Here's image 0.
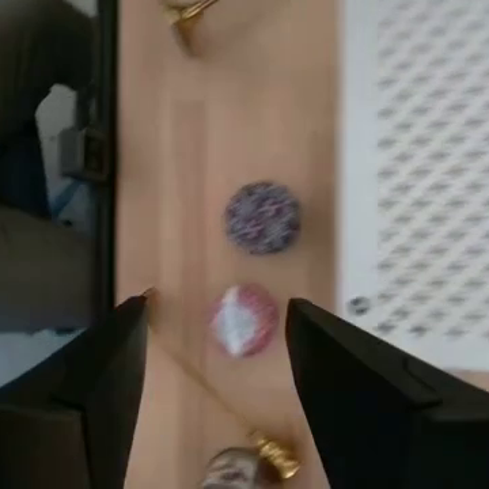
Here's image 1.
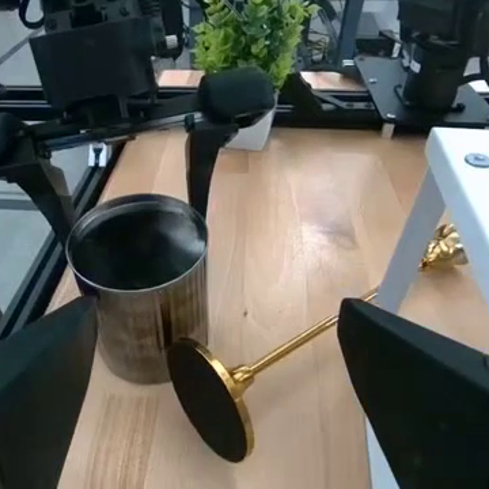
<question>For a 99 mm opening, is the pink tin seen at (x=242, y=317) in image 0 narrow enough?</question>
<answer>Yep</answer>
